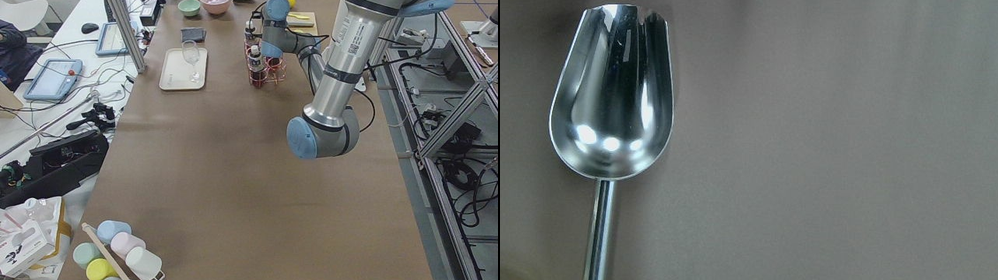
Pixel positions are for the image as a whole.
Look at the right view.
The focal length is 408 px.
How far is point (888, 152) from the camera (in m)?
0.385
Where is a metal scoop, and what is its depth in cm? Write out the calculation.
Position in the image: (615, 106)
Edge pixels: (549, 134), (653, 163)
Span in pixels = √((653 - 549)² + (163 - 134)²) = 108 px
Actual span ≈ 8.4 cm
Depth = focal length · actual span / span in pixels = 408 · 8.4 / 108 = 31.7 cm
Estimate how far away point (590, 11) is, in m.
0.338
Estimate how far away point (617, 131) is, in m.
0.333
